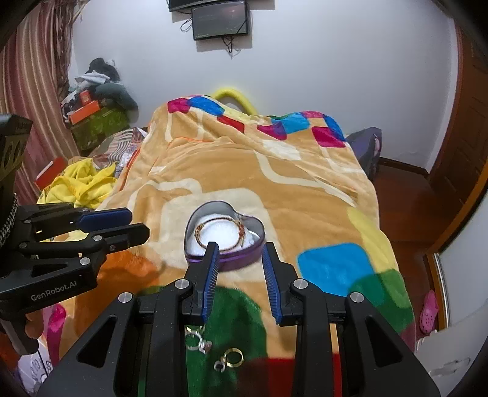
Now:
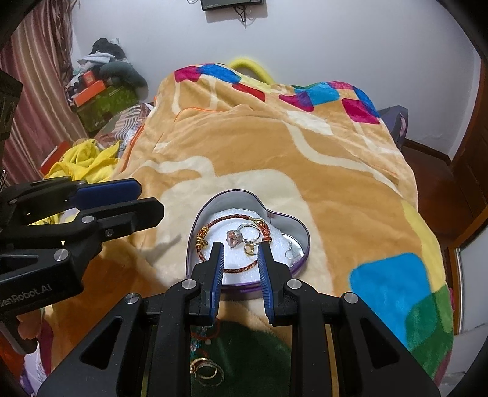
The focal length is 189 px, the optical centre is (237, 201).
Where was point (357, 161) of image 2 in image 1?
[312, 180]
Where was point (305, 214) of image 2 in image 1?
[265, 217]
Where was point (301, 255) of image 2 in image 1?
[259, 242]
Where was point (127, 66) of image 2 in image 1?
[121, 88]
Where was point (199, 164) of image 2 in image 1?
[190, 184]
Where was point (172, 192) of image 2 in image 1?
[170, 204]
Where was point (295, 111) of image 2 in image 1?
[270, 140]
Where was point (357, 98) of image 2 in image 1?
[326, 125]
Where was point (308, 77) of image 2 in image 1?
[290, 104]
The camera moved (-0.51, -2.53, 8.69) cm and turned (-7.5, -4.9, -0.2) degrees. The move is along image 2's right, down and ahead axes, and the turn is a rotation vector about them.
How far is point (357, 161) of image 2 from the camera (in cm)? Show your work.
In image 1: (312, 180)
Lens distortion: too large to triangulate
Depth ≈ 23.2 cm
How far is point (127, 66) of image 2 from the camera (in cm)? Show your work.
In image 1: (121, 88)
Lens distortion: too large to triangulate
Depth ≈ 106.8 cm
